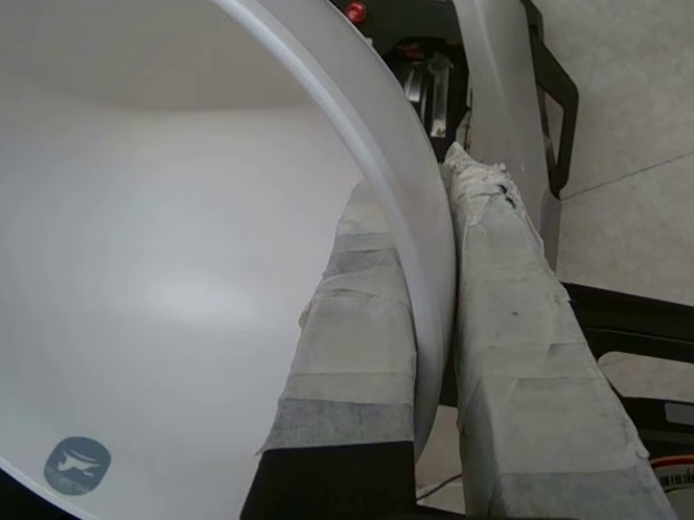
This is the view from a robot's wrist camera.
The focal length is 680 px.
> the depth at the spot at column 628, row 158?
About 1.121 m
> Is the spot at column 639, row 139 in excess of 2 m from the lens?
No
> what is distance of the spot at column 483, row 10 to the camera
About 0.851 m
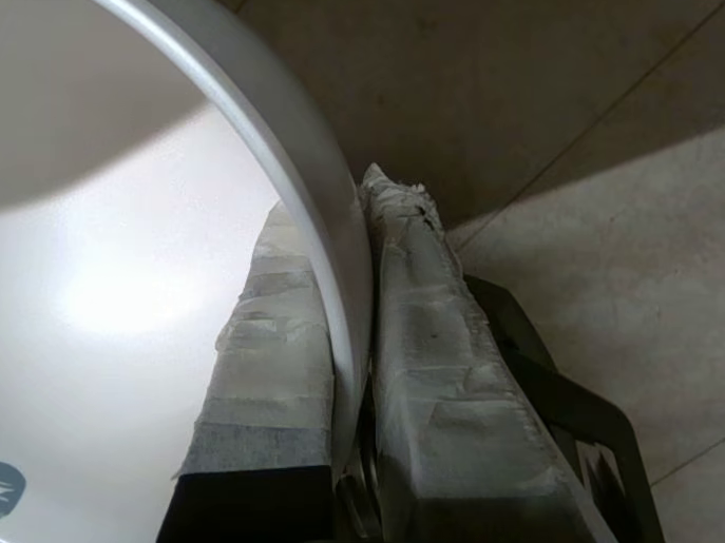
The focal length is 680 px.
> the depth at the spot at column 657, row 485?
About 0.813 m
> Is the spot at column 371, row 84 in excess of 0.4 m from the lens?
Yes
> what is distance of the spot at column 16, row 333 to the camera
About 0.144 m
